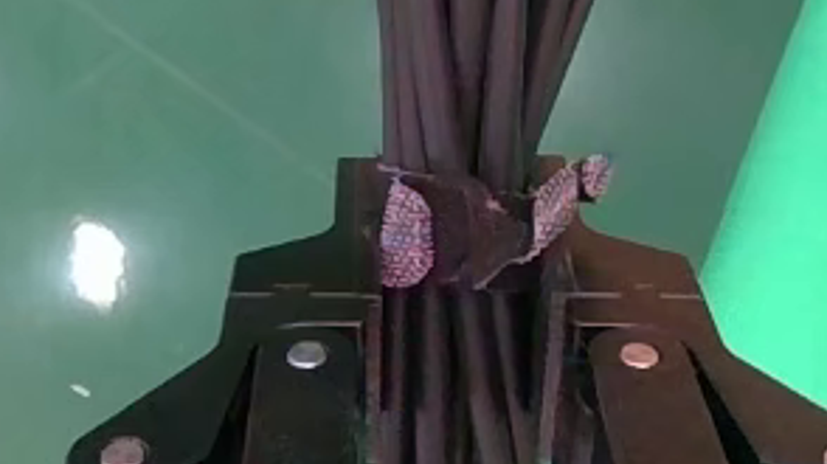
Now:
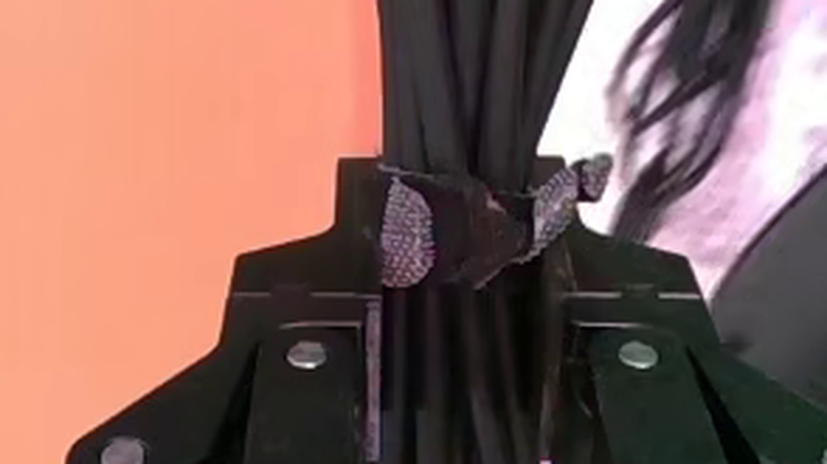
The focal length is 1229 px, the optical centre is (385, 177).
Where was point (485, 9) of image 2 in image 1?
moved
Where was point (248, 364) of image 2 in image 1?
on the gripper
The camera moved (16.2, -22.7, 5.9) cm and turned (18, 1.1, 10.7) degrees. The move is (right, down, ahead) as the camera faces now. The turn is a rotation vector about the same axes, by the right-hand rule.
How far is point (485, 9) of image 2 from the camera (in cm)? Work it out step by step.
Same point in image 1: it moved, so can't triangulate
Depth by eye ≈ 13.7 cm
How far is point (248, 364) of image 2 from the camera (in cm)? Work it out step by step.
Same point in image 1: it moves with the camera, so can't triangulate
Depth by eye ≈ 12.5 cm
